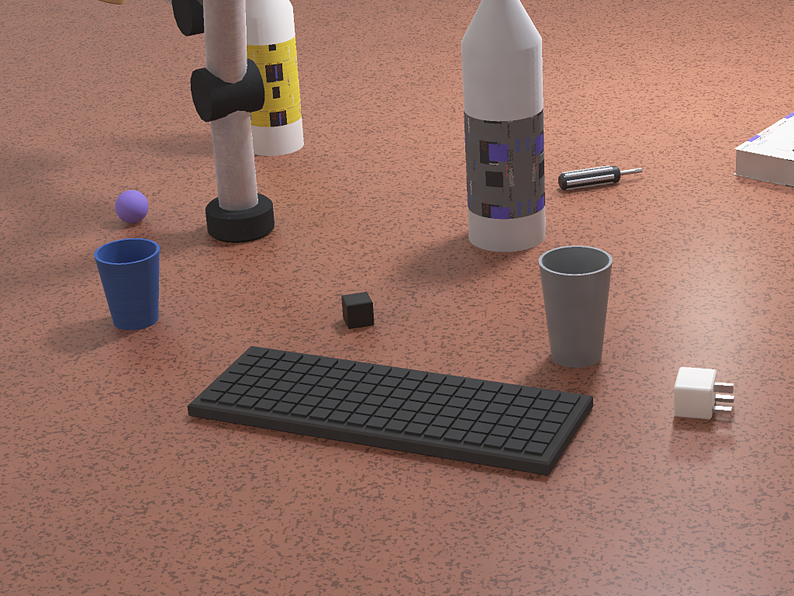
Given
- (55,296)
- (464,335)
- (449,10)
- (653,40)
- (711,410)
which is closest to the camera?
(711,410)

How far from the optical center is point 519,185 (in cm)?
192.5

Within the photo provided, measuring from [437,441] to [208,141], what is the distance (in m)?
0.914

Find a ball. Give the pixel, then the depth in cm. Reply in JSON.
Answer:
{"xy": [131, 206], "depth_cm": 207.1}

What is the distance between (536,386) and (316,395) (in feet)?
0.694

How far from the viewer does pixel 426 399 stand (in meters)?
1.616

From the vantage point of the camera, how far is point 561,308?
1.664 metres

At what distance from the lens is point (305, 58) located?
104.95 inches

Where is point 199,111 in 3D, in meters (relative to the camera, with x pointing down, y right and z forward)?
(-0.213, -0.225, 1.985)

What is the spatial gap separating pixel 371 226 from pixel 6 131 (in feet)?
2.168

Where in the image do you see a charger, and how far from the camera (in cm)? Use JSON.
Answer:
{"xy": [700, 393], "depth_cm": 157.5}

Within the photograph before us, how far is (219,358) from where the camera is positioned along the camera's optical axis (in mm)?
1753

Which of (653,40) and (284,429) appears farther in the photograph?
(653,40)

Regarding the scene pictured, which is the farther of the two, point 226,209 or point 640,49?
point 640,49

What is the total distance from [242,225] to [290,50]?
1.087 ft

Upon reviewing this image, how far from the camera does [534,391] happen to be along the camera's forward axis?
161.9 centimetres

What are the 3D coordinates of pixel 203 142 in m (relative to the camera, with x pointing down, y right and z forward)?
(-0.209, -0.261, 2.344)

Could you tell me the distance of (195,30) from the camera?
201.8 centimetres

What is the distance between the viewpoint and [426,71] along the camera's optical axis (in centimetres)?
257.3
